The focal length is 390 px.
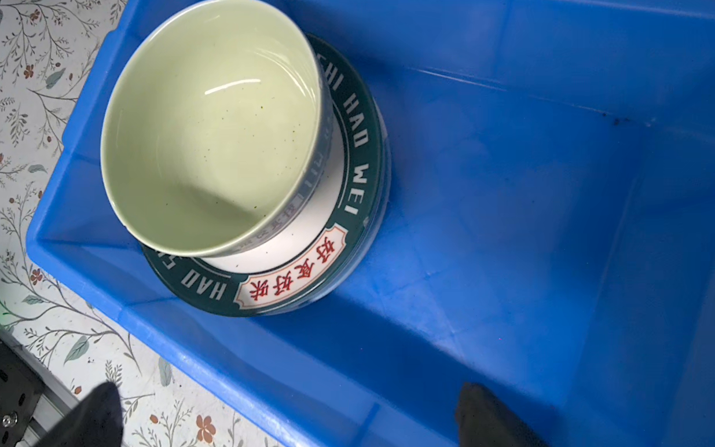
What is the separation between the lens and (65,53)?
391 mm

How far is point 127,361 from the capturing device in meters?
0.323

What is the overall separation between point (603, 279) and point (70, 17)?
56.4 cm

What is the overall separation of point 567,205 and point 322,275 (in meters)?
0.158

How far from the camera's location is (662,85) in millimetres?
227

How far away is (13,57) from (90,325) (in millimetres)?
346

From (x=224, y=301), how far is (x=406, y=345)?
12.4 centimetres

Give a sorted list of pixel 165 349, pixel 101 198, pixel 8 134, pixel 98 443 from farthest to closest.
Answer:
pixel 8 134
pixel 101 198
pixel 165 349
pixel 98 443

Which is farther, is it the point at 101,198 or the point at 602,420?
the point at 101,198

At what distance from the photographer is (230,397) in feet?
0.650

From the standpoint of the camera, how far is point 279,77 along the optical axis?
26.4 centimetres

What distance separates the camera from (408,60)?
0.945 ft

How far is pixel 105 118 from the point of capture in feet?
0.754

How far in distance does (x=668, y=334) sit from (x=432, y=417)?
134mm

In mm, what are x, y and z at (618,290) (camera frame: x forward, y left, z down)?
(238, -135, 31)

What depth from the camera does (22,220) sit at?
0.371 m

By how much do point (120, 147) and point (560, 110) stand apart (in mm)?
291

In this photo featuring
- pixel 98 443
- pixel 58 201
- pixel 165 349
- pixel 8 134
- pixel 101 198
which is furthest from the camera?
pixel 8 134

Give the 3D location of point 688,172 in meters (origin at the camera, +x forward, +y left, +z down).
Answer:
(0.208, -0.150, -0.024)

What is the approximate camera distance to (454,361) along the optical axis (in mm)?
268

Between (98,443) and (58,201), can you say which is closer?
(98,443)

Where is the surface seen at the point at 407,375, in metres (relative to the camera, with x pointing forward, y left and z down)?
(0.273, -0.029, 0.091)
